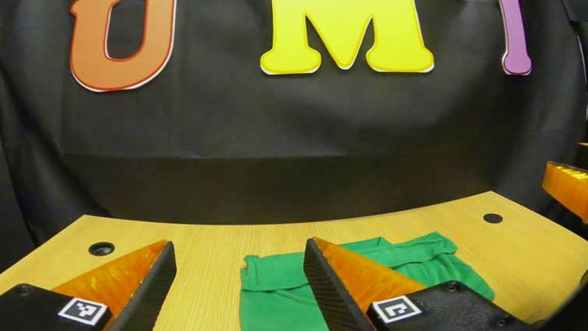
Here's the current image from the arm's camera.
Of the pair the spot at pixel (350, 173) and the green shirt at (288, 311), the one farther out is the spot at pixel (350, 173).
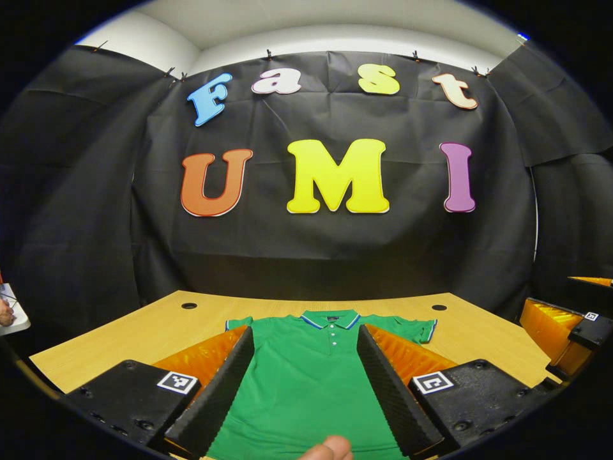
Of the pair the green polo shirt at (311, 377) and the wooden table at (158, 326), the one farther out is the wooden table.
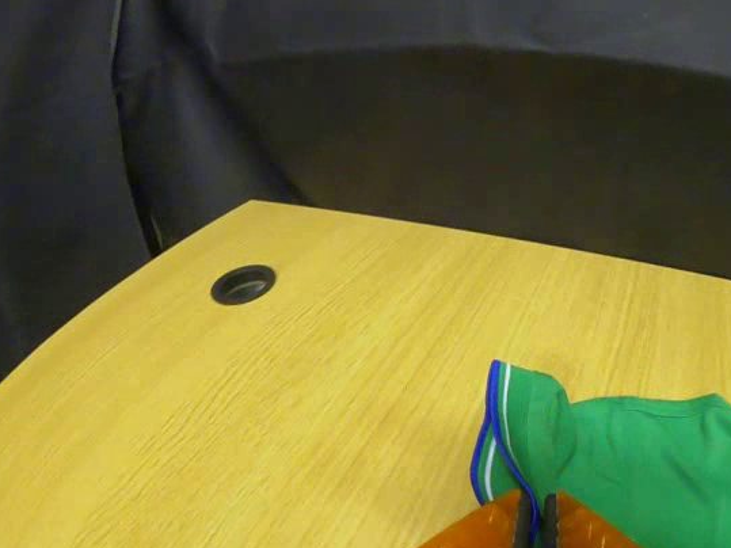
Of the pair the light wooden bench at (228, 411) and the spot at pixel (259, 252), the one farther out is the spot at pixel (259, 252).
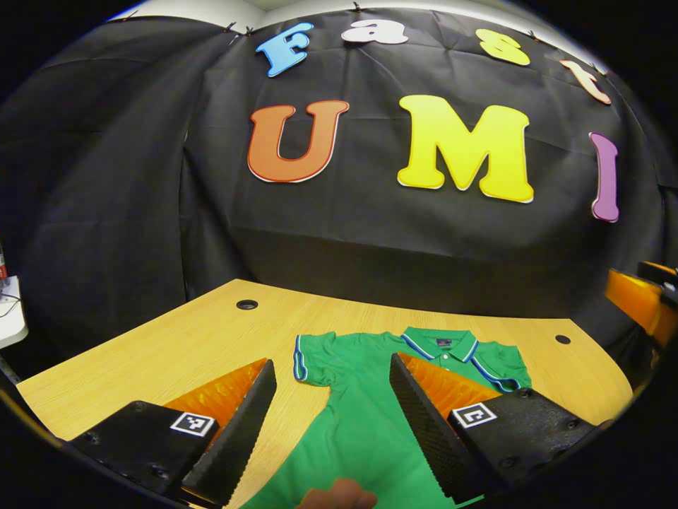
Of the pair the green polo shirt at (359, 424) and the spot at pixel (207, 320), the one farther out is the spot at pixel (207, 320).
